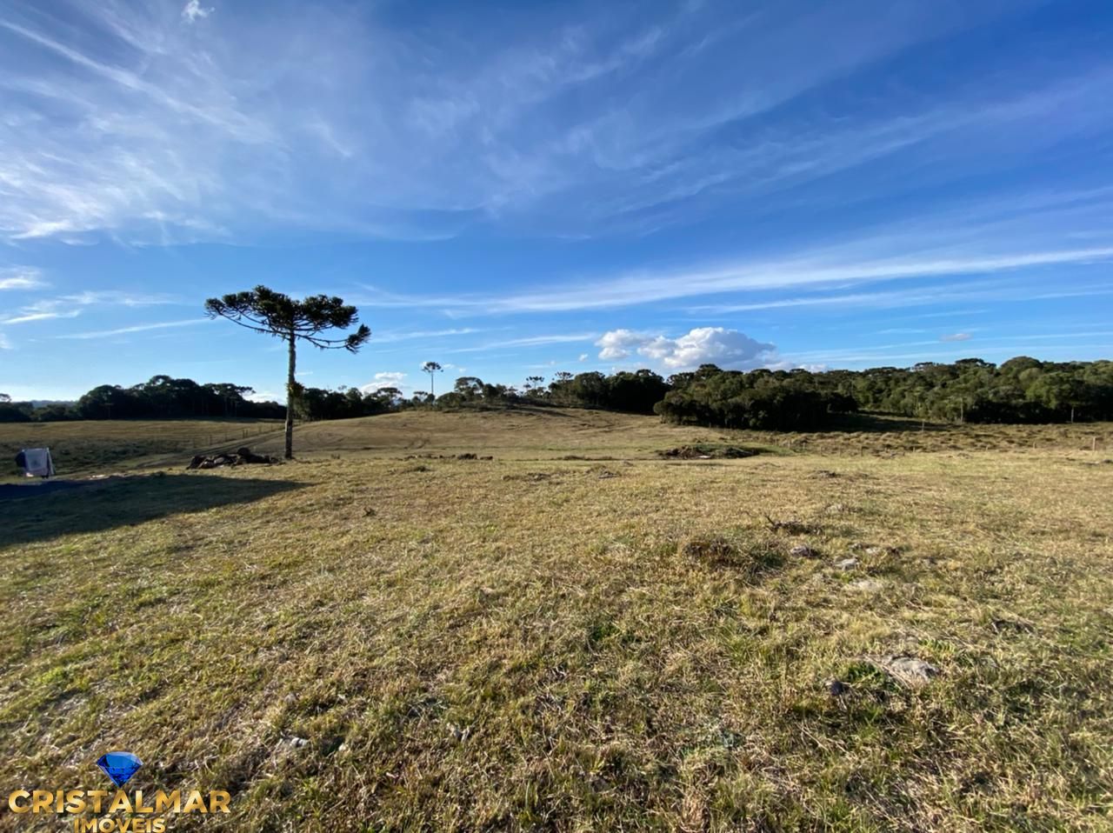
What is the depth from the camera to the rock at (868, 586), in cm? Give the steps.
Edge pixels: (847, 586), (883, 586)
True size across the line of sight: about 35.0 cm
Size in pixels = 883 - 847 = 36 px
Focal length: about 480 px
Distance from the camera = focal length * true size / size in pixels = 480 * 35.0 / 36 = 466.7 cm
